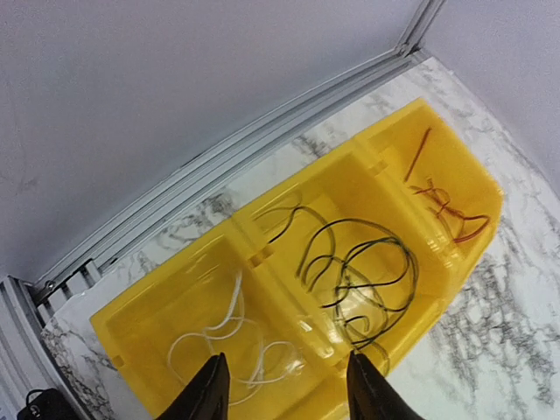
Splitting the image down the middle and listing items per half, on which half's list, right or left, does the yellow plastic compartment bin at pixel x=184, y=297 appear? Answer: Left
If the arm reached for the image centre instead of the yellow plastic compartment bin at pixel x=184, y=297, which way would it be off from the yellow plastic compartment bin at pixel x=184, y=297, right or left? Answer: Right
